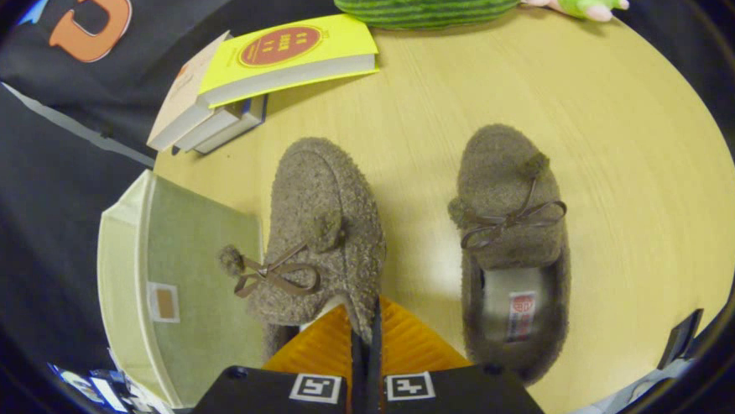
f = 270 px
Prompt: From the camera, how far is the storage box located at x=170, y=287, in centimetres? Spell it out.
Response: nineteen centimetres

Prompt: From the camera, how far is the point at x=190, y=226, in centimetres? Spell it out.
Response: twenty-four centimetres

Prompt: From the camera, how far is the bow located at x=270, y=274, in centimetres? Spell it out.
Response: fourteen centimetres

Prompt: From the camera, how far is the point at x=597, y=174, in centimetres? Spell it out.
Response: twenty-one centimetres

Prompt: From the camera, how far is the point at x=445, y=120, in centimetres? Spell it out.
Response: thirty centimetres

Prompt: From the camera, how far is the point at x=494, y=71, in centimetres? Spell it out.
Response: twenty-nine centimetres

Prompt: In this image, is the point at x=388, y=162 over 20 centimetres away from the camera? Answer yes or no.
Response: yes

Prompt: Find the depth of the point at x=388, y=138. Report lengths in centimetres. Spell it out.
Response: thirty-two centimetres

